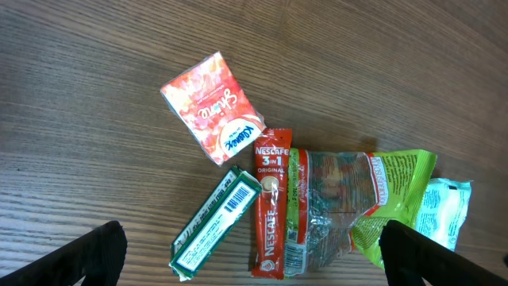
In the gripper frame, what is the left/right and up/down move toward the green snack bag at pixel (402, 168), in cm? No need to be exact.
Right: 15 cm and down: 6 cm
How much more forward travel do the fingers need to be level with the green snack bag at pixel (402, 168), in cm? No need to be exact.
15 cm
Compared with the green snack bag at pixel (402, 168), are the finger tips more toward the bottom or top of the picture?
Bottom
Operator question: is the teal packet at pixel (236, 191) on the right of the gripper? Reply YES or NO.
NO
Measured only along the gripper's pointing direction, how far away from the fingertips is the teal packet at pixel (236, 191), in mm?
100 mm
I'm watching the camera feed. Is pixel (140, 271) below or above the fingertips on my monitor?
Below
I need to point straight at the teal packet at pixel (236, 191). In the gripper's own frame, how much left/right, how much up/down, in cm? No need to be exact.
Left: 1 cm and down: 5 cm
